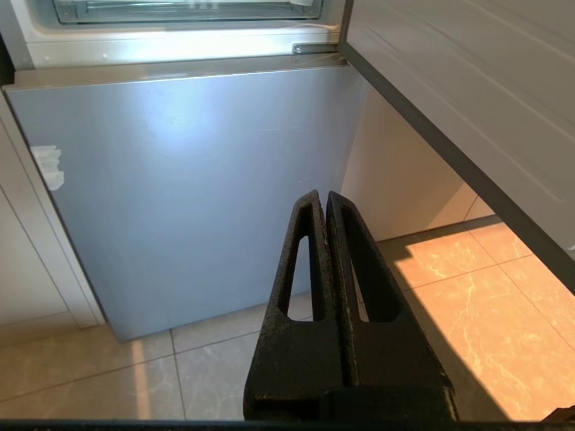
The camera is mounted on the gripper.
Between the surface at [93, 360] and the surface at [545, 323], which is further from where the shot was taken?
A: the surface at [93, 360]
B: the surface at [545, 323]

B

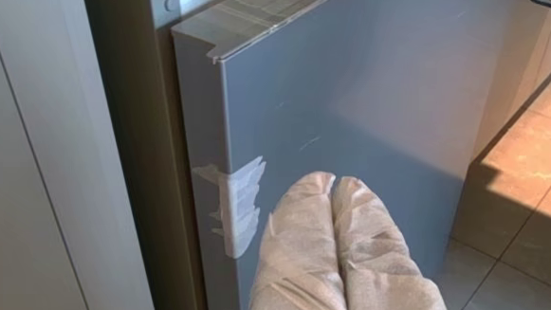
Between the surface at [144, 288] and the surface at [70, 224], which is further from where the shot was taken?
A: the surface at [144, 288]
B: the surface at [70, 224]

A

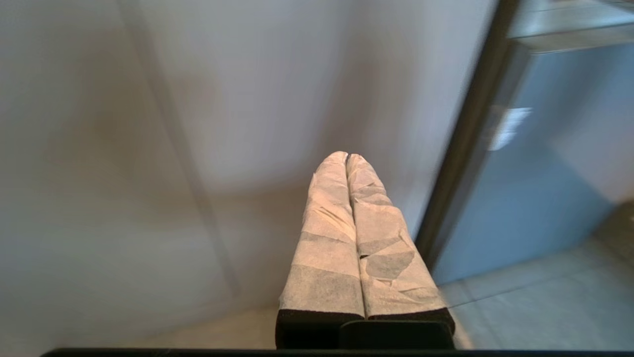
Between the surface at [261, 128] and the surface at [137, 302], which is further from where the shot was taken?
A: the surface at [261, 128]
B: the surface at [137, 302]

B

